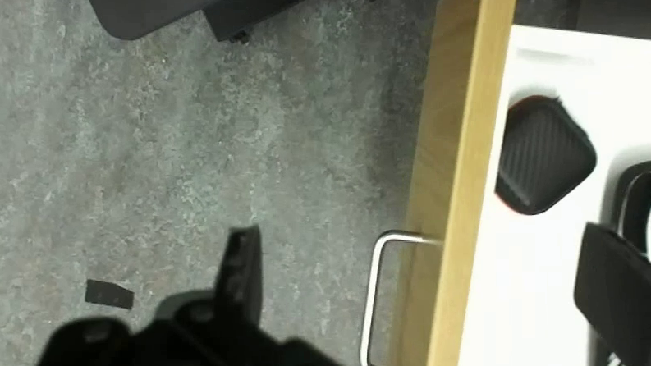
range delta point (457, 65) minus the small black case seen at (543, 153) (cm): -7.1
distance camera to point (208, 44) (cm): 116.5
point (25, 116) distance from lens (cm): 119.0
